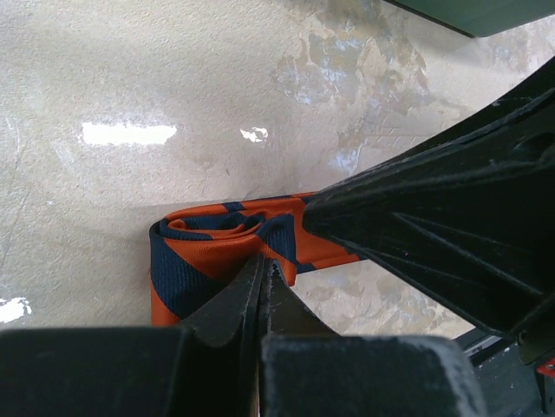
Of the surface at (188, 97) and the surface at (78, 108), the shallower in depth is the surface at (78, 108).
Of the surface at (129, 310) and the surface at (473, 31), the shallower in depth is the surface at (129, 310).
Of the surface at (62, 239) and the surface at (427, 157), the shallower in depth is the surface at (427, 157).
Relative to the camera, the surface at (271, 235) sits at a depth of 14 centimeters.
